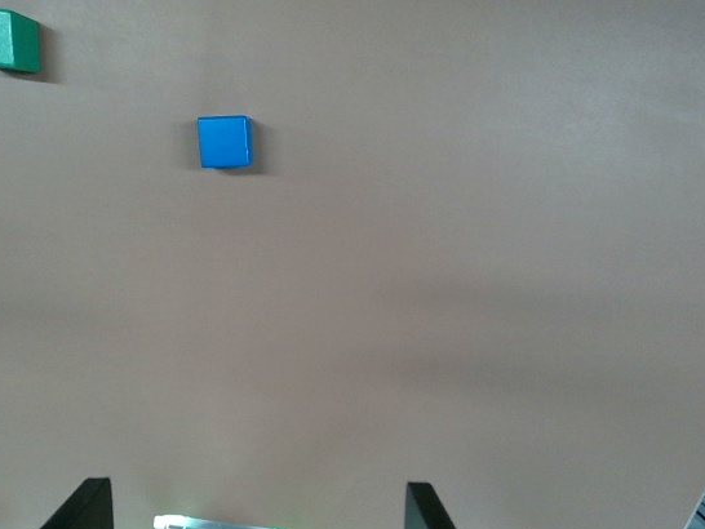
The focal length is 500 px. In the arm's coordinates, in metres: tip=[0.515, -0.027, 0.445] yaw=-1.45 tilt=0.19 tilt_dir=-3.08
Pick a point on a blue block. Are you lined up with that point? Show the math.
Blue block: at (224, 136)
Going straight down, the gripper lands at: (288, 246)
Error right in the image ≈ -0.062 m
Error up in the image ≈ 0.123 m
Image right, in the arm's axes = (cos(yaw), sin(yaw)) = (cos(-1.45), sin(-1.45)) = (0.121, -0.993)
Image up, in the arm's axes = (-sin(yaw), cos(yaw)) = (0.993, 0.121)
Move = error right × image right + error up × image up = -0.062 × (0.121, -0.993) + 0.123 × (0.993, 0.121) = (0.115, 0.076) m
Goal = tip + move = (0.515, -0.027) + (0.115, 0.076) = (0.630, 0.049) m
Length of the move = √(0.115² + 0.076²) = 0.138 m
Lined up (within 0.02 m)? 0.138 ≥ 0.02, so no
